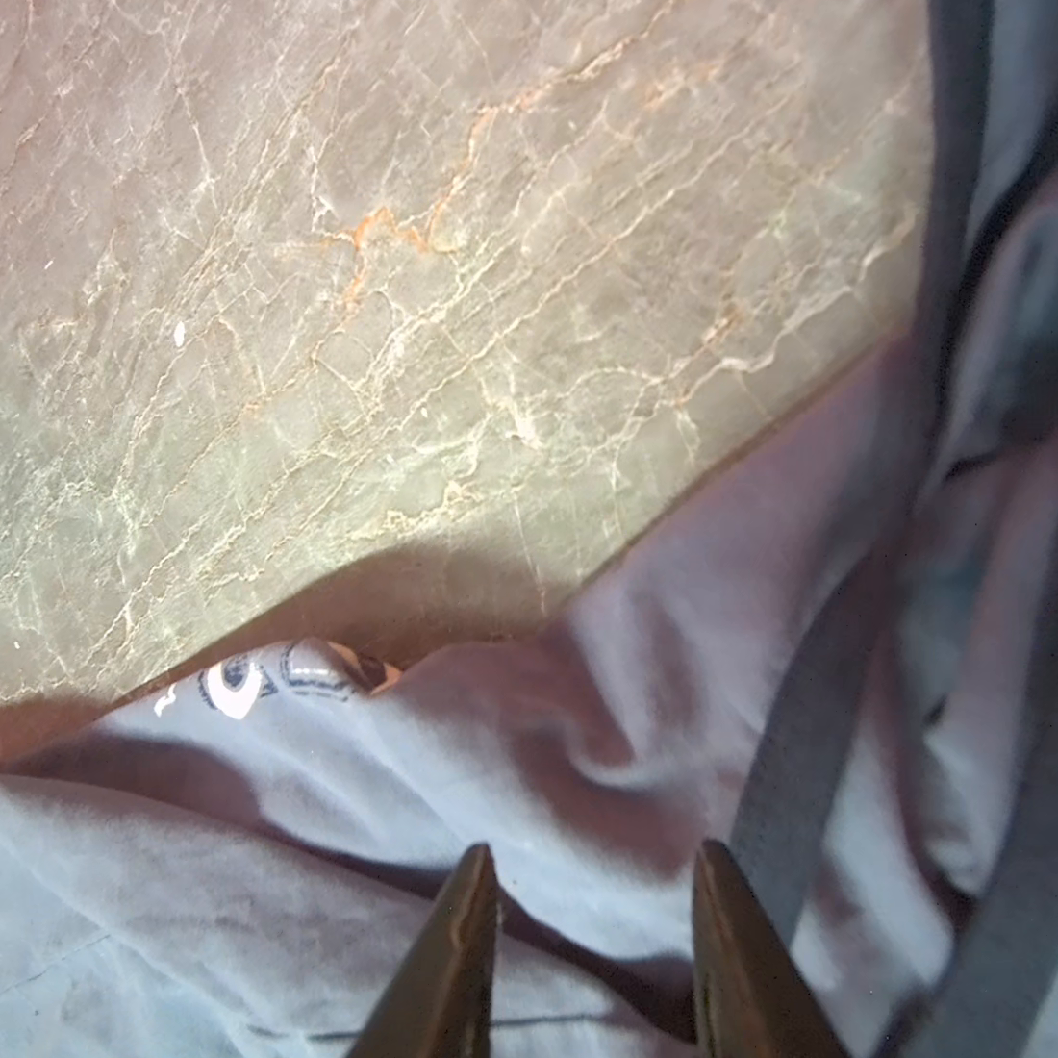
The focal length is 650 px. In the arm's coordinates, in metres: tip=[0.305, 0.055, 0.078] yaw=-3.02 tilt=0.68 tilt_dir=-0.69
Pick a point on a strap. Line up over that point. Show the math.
Strap: at (971, 1056)
Spot straight below the gripper: (699, 762)
Error right in the picture ≈ 0.052 m
Error up in the picture ≈ -0.041 m
Picture right, in the arm's axes = (cos(yaw), sin(yaw)) = (cos(-3.02), sin(-3.02)) = (-0.993, -0.121)
Picture up, in the arm's axes = (-sin(yaw), cos(yaw)) = (0.121, -0.993)
Move = error right × picture right + error up × picture up = 0.052 × (-0.993, -0.121) + (-0.041) × (0.121, -0.993) = (-0.057, 0.034) m
Target = tip + move = (0.305, 0.055) + (-0.057, 0.034) = (0.248, 0.089) m
Length of the move = √((-0.057)² + 0.034²) = 0.066 m
Lined up already (within 0.02 m)? 0.066 ≥ 0.02, so no
